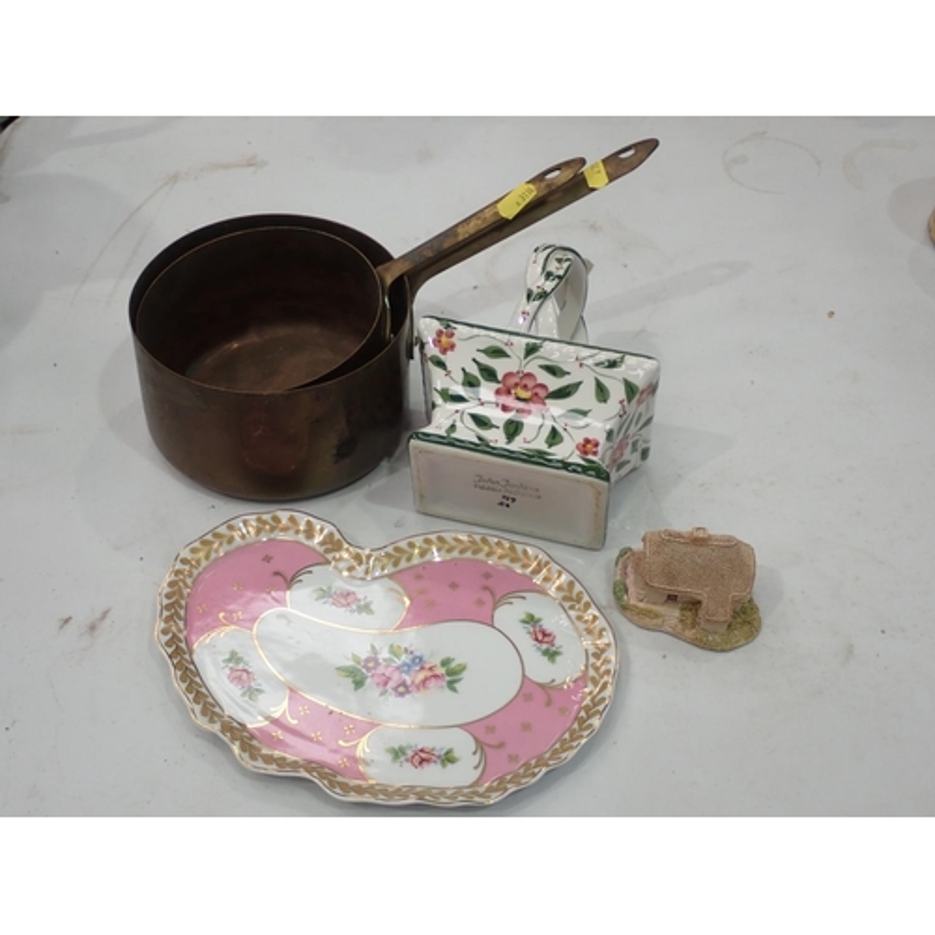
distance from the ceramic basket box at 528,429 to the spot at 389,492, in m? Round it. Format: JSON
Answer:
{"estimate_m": 0.10}
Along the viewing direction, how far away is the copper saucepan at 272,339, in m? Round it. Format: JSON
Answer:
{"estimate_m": 1.23}
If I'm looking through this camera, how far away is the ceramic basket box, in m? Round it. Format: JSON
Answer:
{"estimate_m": 1.10}
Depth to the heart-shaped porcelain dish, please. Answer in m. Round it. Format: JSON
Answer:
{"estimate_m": 1.08}
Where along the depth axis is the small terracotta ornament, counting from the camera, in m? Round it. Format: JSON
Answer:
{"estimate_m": 1.07}
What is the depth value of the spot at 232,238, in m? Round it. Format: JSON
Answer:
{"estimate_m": 1.19}
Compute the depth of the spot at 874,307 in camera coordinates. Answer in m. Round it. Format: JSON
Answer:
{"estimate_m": 1.26}
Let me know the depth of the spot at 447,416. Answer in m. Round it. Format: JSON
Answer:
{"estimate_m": 1.11}
